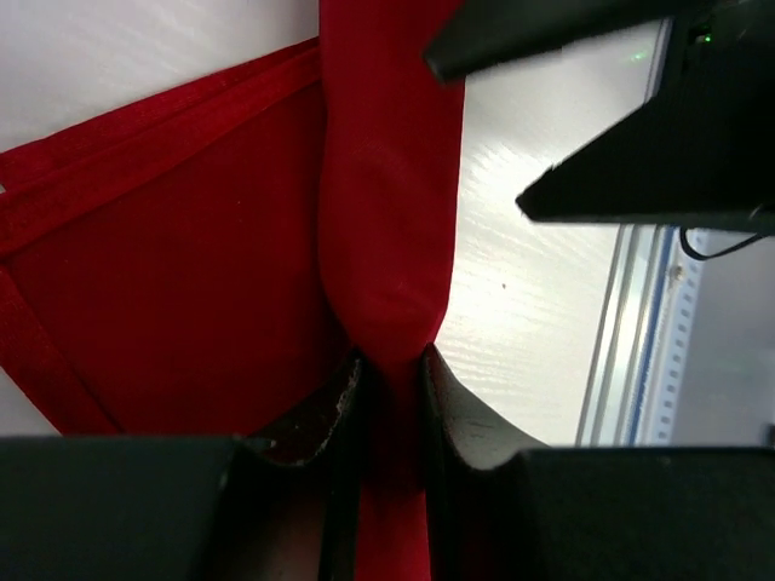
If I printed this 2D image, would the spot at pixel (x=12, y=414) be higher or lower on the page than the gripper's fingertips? The spot at pixel (x=12, y=414) is lower in the 2D image.
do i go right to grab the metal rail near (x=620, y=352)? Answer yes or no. Yes
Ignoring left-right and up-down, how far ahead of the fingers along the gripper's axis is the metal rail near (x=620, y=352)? That'd be 7.0 centimeters.
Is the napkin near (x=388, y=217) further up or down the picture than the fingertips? In the picture, the napkin near (x=388, y=217) appears further up.
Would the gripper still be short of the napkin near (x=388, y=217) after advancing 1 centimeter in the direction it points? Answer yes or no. Yes
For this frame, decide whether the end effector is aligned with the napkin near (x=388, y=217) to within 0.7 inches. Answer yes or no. No
